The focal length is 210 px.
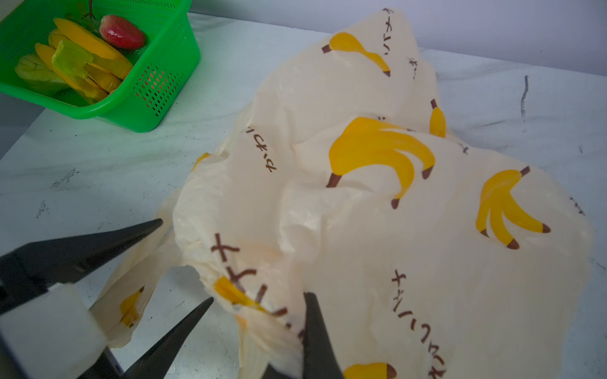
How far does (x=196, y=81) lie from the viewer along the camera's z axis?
0.402m

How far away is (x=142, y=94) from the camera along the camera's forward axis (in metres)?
0.320

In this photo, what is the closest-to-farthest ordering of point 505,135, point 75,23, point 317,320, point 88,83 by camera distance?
point 317,320 → point 505,135 → point 88,83 → point 75,23

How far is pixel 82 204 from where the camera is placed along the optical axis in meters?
0.344

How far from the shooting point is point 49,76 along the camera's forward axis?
40.1 centimetres

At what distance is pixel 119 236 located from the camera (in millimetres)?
161

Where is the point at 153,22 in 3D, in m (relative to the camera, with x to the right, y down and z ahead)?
(-0.289, -0.298, 0.420)

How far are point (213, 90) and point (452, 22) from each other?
0.404 m

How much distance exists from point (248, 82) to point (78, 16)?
0.394 metres

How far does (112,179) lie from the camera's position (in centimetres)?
35.3

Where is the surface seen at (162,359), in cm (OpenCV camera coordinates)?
(-9.3, 11.2, 14.4)

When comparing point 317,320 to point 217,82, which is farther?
point 217,82

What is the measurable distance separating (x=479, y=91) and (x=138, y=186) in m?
0.538

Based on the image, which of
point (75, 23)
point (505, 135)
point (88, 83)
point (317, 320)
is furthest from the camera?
point (75, 23)

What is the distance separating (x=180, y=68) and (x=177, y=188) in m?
0.202

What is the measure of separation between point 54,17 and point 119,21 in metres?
0.127

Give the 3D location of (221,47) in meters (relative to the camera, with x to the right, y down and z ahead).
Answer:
(-0.157, -0.255, 0.426)

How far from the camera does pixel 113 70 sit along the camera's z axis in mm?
359

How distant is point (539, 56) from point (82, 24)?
816 mm

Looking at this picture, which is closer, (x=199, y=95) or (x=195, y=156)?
(x=195, y=156)

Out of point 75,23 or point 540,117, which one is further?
point 75,23

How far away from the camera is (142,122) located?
346mm

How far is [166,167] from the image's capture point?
345 mm
